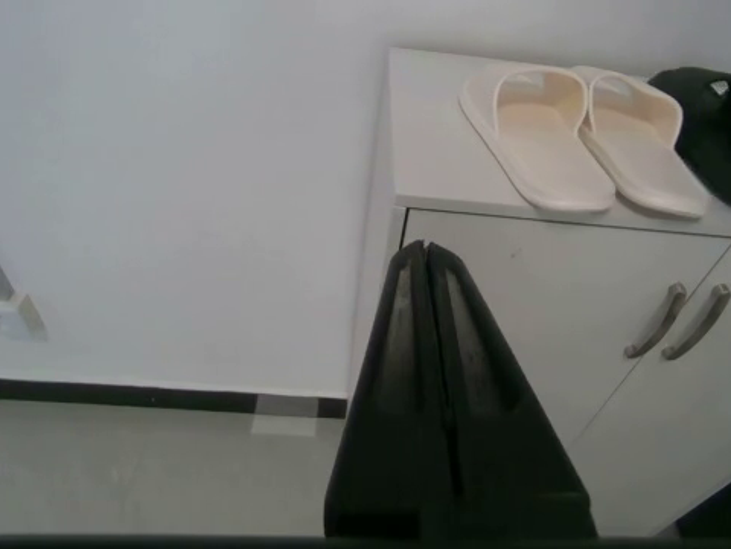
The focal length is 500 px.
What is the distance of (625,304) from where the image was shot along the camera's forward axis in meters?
0.448

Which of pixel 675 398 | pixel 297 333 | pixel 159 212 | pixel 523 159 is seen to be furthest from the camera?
pixel 297 333

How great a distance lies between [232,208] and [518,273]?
1.579 ft

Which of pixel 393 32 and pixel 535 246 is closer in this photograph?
pixel 535 246

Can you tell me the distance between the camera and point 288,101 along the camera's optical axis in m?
0.645

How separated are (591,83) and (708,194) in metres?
0.140

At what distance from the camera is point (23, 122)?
0.669m

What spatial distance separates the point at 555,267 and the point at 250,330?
0.658 m

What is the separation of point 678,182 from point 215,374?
0.902 m

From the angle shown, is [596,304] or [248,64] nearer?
[596,304]

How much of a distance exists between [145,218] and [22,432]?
0.619m

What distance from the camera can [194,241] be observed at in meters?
0.799

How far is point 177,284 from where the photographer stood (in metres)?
0.862

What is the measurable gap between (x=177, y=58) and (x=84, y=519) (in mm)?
859

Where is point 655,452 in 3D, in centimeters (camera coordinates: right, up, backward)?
(39.3, -24.0, -65.2)

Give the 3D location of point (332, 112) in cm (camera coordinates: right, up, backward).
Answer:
(-4.2, 21.1, -65.2)

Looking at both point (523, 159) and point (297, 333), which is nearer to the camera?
point (523, 159)

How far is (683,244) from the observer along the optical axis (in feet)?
1.311

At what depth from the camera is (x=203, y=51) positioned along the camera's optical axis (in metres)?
0.606

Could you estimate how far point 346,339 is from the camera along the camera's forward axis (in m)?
0.962

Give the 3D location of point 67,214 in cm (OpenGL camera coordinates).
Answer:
(-44.8, 9.0, -76.5)

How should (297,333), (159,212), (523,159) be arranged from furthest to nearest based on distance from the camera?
(297,333) → (159,212) → (523,159)

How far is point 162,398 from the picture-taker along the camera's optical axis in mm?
1080
